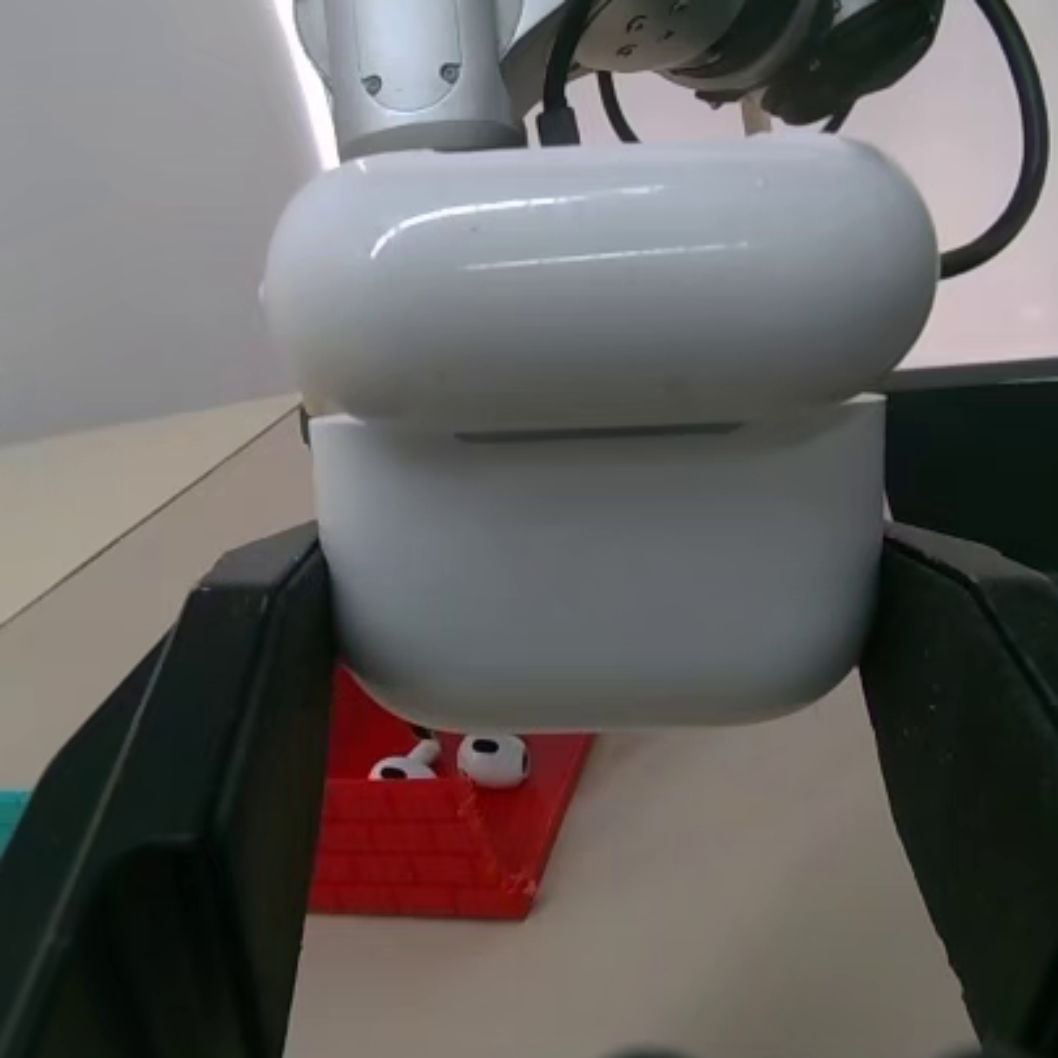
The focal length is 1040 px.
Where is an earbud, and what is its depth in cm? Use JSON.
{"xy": [492, 758], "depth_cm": 24.9}
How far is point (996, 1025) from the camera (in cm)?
6.9
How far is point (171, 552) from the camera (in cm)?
49.1
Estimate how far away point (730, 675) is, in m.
0.086
